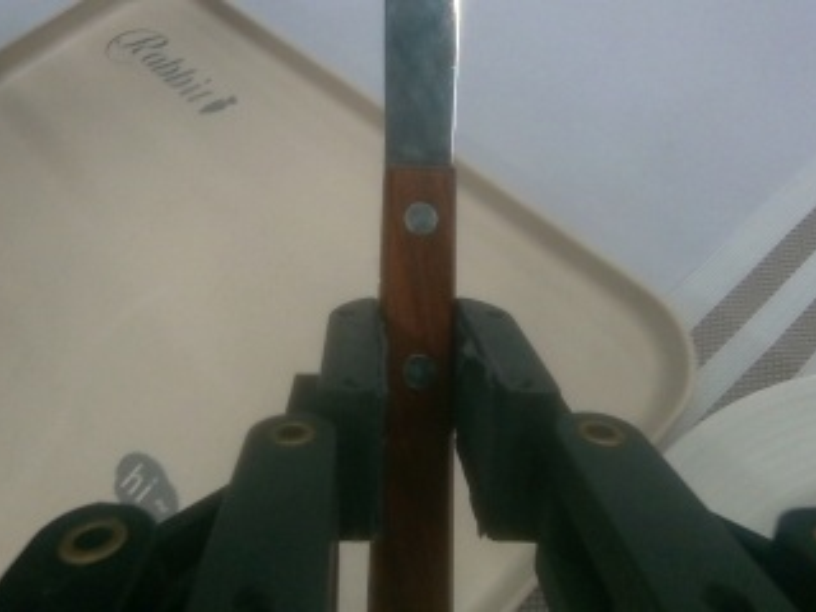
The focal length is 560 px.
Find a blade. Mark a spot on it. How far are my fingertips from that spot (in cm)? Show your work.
Where the fingertips would meet: at (409, 348), depth ≈ 11.2 cm
Blade: at (409, 47), depth ≈ 8.6 cm
Ahead = object depth - fingertip depth = 8.6 - 11.2 = -2.6 cm
Right of the fingertips ≈ -0.2 cm
Down from the fingertips ≈ -4.9 cm
Straight-line distance = √(ahead² + right² + down²) = √((-2.6)² + (-0.2)² + (-4.9)²) = 5.6 cm
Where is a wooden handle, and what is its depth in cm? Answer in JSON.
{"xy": [414, 544], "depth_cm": 8.6}
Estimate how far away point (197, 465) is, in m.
0.205
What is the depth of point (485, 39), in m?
0.292
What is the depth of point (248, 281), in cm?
23.7
